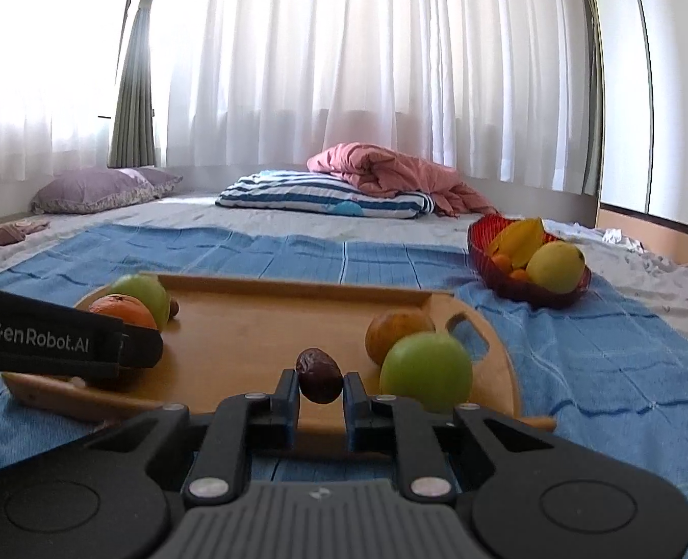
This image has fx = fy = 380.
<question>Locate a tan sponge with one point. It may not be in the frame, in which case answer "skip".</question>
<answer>skip</answer>
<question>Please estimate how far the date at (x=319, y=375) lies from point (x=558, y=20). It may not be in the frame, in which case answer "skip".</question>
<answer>About 7 feet.</answer>
